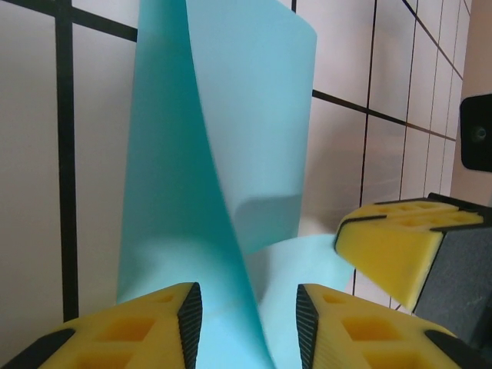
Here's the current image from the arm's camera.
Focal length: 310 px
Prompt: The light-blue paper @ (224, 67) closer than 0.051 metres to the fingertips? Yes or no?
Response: no

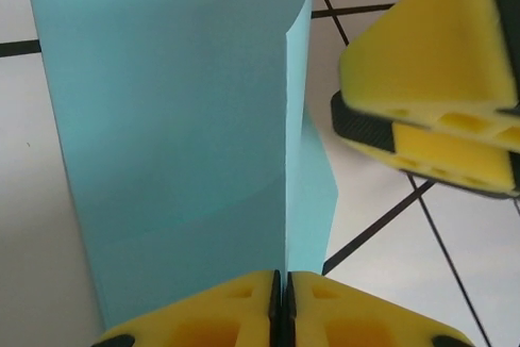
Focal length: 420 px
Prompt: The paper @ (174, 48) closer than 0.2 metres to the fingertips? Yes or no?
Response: yes

